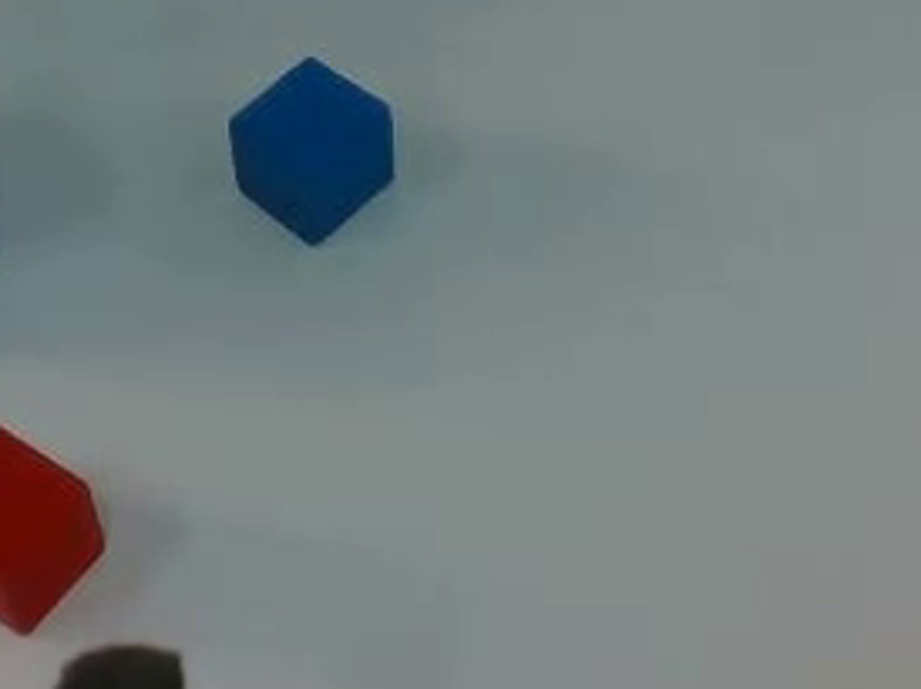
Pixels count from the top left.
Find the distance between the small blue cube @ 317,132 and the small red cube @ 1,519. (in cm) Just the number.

13

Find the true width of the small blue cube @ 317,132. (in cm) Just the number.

4

